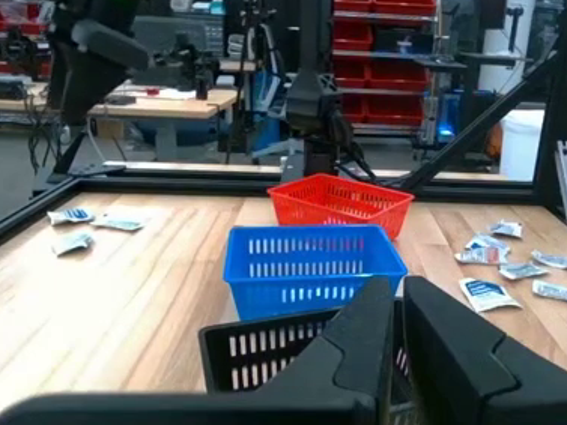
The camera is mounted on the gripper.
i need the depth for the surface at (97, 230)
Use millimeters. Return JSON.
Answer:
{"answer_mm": 659}
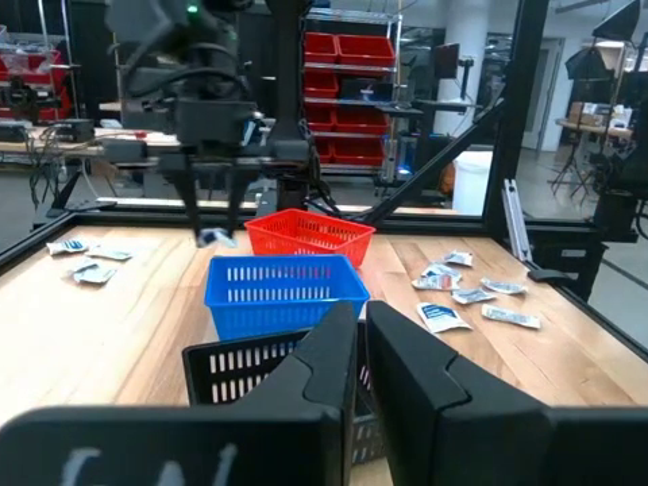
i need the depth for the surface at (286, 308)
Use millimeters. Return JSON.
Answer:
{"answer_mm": 402}
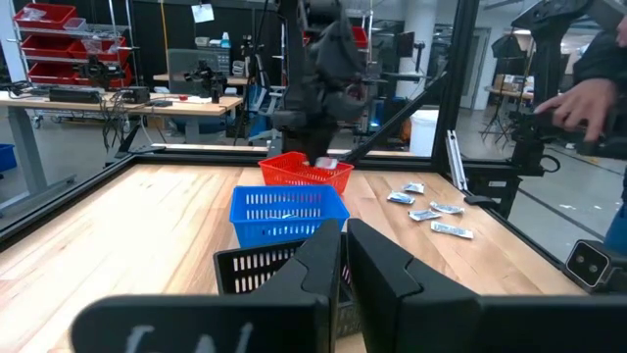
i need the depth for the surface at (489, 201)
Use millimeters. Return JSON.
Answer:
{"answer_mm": 619}
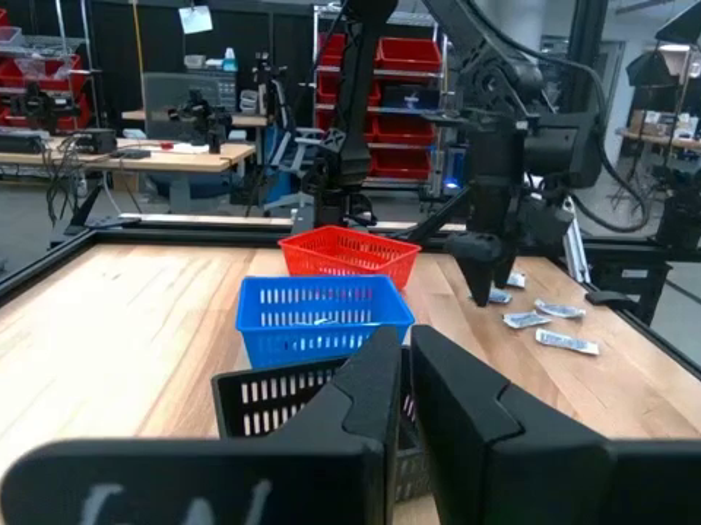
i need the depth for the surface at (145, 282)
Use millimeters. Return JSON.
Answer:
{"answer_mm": 623}
